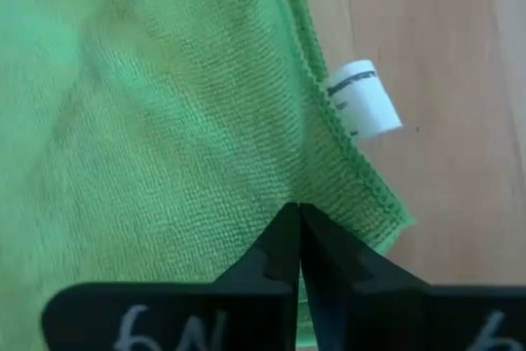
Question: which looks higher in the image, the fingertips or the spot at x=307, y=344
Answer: The fingertips.

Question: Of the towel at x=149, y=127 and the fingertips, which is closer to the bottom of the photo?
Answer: The fingertips.

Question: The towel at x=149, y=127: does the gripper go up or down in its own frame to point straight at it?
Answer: Up.

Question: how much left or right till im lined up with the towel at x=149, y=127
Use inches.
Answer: 2.1 in to the left.

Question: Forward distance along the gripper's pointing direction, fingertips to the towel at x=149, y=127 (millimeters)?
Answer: 17 mm.

